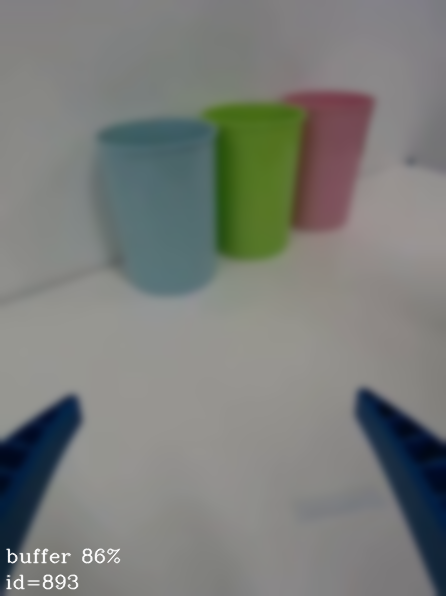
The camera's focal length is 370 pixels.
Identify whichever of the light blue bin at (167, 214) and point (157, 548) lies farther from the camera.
The light blue bin at (167, 214).
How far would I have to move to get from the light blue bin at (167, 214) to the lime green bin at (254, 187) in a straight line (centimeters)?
~15.6 cm.
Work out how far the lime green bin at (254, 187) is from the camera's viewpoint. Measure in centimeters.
~56.2 cm.
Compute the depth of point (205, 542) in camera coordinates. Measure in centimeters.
~28.9 cm.
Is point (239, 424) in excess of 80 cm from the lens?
No.
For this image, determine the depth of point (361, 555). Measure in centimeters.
~27.8 cm.
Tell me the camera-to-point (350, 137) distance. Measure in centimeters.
~61.5 cm.
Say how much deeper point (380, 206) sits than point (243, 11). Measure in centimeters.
~25.6 cm.
